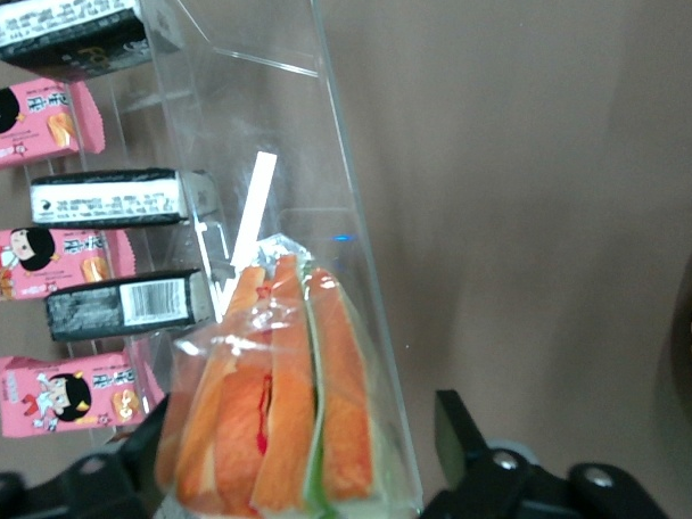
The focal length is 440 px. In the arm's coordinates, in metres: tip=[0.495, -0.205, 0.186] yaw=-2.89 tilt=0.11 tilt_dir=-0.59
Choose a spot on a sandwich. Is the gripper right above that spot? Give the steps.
Sandwich: pixel (277, 410)
Going straight down, the gripper lands at: (316, 397)
Offset right in the image ≈ -0.005 m
Offset up in the image ≈ 0.012 m (measured in the arm's xy plane; from this camera angle, the point appears below the landing spot)
Image right, in the arm's axes = (cos(yaw), sin(yaw)) = (cos(-2.89), sin(-2.89)) = (-0.969, -0.249)
Image up, in the arm's axes = (-sin(yaw), cos(yaw)) = (0.249, -0.969)
Move = offset right × image right + offset up × image up = -0.005 × (-0.969, -0.249) + 0.012 × (0.249, -0.969) = (0.008, -0.010) m
Goal = tip + move = (0.495, -0.205) + (0.008, -0.010) = (0.503, -0.215) m
Distance to move = √(0.008² + (-0.010)²) = 0.013 m
Lined up (within 0.02 m)? 0.013 < 0.02, so yes
